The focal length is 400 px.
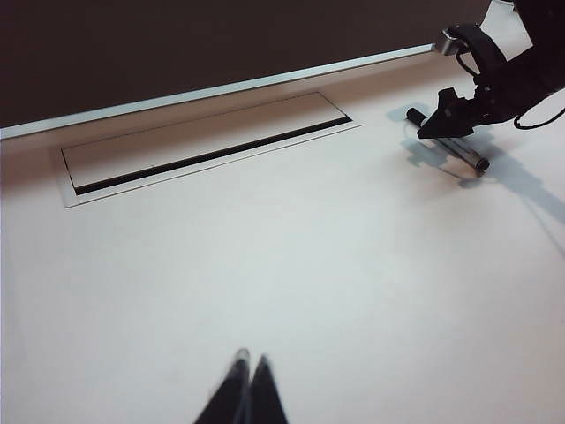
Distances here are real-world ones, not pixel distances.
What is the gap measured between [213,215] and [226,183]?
0.174 feet

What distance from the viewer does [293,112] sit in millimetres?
588

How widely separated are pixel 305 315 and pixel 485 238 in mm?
222

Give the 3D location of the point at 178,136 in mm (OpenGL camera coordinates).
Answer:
(-145, 100, -523)

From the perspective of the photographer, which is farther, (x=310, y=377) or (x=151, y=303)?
(x=151, y=303)

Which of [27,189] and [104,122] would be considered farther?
[104,122]

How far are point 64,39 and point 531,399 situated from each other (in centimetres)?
55.8

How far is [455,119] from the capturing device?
47.8cm

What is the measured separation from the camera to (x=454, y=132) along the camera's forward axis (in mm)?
489

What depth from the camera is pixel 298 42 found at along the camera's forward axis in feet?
1.971

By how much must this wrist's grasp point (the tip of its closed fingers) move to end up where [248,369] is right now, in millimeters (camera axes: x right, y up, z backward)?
(-22, -82, -212)

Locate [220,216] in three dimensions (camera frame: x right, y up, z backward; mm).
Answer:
(-74, -4, -423)

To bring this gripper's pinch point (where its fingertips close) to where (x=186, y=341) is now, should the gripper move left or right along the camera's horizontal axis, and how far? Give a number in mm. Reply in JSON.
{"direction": "left", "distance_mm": 73}

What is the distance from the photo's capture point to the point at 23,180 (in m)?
0.440

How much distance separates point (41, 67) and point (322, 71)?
42.1 centimetres

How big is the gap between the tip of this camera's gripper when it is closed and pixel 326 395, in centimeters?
22.8

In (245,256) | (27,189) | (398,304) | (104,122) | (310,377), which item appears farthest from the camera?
(104,122)

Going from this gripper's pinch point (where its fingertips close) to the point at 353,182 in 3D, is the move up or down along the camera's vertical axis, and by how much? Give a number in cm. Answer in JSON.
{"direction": "up", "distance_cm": 7.5}

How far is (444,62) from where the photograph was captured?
2.498 ft

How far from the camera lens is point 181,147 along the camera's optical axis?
0.505 metres

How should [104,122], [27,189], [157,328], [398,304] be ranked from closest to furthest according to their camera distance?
1. [157,328]
2. [398,304]
3. [27,189]
4. [104,122]

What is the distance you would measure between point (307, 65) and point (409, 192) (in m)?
0.291

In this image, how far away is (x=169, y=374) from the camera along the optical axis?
0.300m

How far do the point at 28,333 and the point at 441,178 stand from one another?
45.6 cm

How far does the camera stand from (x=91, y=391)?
0.287m

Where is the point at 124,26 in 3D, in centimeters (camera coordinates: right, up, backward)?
(-18.9, 21.3, -45.9)

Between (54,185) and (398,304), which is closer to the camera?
(398,304)
